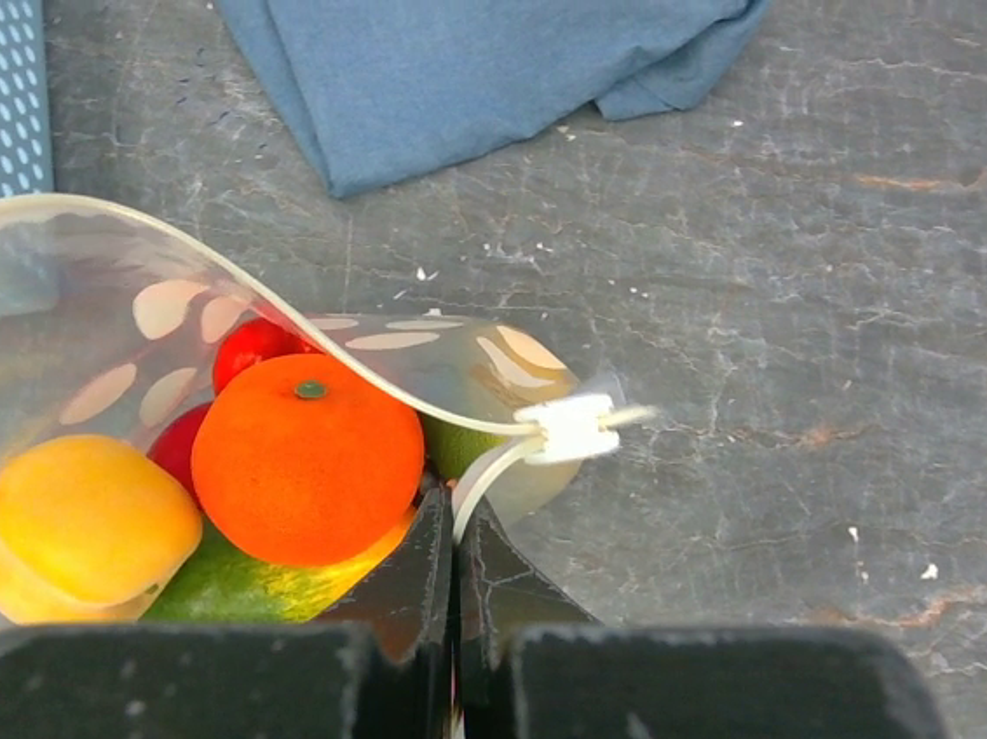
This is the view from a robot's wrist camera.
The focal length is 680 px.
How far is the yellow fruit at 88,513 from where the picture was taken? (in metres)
0.201 m
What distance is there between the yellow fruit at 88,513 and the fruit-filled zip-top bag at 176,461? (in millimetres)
37 mm
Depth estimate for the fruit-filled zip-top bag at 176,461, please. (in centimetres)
23.3 cm
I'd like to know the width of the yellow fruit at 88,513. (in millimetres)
57 mm
